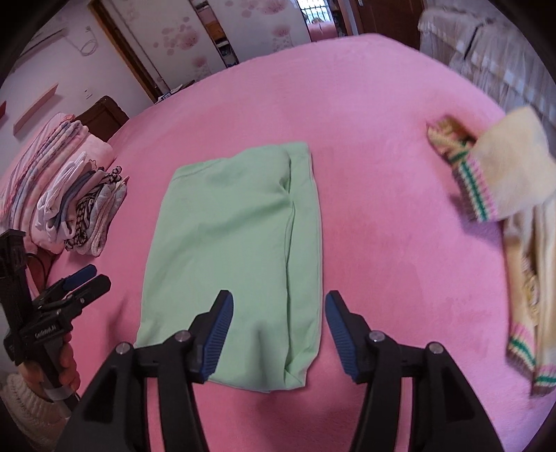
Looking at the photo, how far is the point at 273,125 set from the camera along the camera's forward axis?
0.352m

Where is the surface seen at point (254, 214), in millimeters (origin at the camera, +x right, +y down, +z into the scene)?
(-28, -29, 244)

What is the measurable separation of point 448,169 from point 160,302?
1.304 feet

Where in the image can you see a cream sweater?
[503,167]

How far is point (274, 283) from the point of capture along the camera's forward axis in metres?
0.195

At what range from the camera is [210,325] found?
0.278 feet

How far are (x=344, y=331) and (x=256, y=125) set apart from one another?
1.309ft

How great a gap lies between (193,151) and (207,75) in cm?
183.9

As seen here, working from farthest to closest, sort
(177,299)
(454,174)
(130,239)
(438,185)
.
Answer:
(130,239), (177,299), (438,185), (454,174)

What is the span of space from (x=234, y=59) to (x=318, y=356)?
2217 millimetres

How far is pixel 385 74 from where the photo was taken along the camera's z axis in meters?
0.356

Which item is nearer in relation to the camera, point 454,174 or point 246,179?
point 454,174

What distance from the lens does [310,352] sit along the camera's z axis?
156 mm

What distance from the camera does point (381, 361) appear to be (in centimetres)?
6.0

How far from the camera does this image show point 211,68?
1.450 m

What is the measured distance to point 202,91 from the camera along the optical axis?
808 mm

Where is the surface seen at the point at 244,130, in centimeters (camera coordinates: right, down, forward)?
(-6.9, -21.8, 38.0)

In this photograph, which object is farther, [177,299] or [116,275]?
[116,275]
